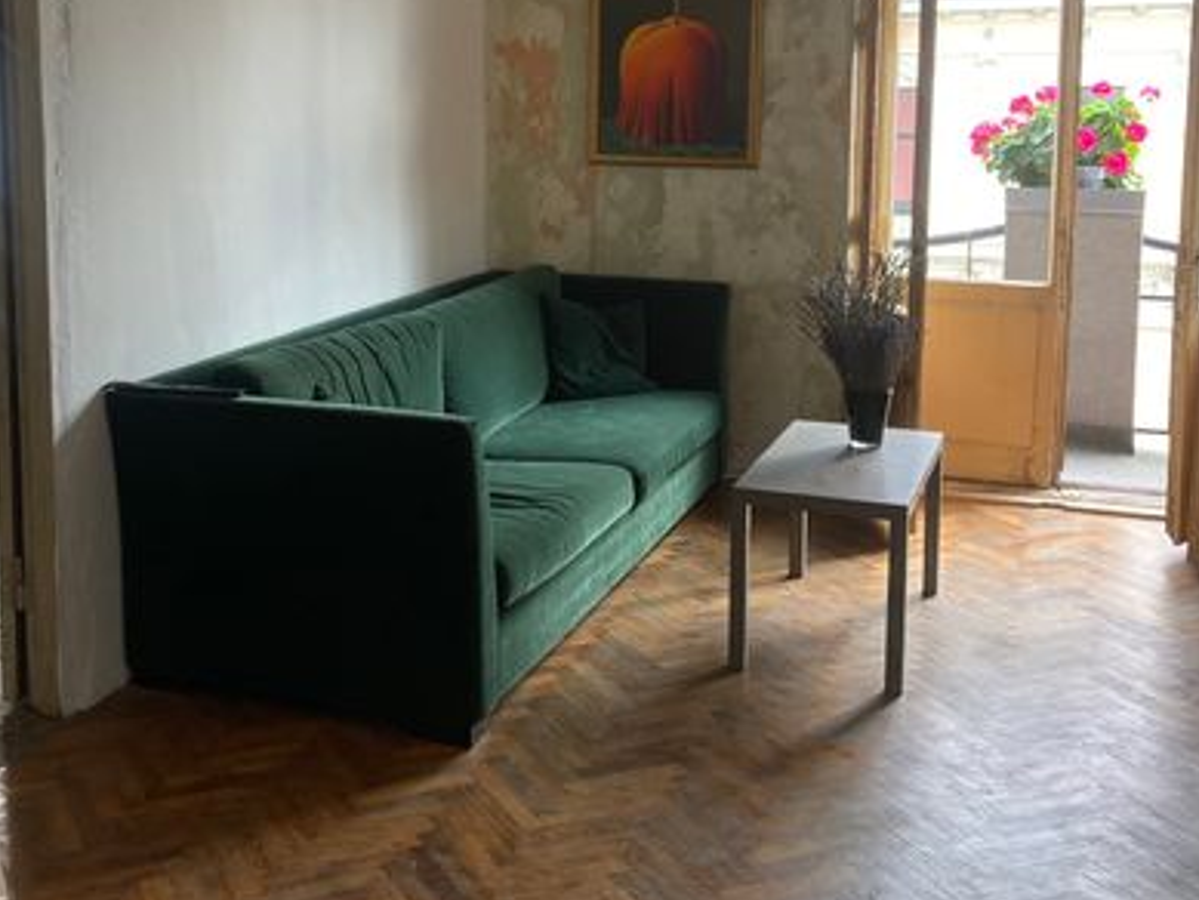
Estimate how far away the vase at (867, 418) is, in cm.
425.3
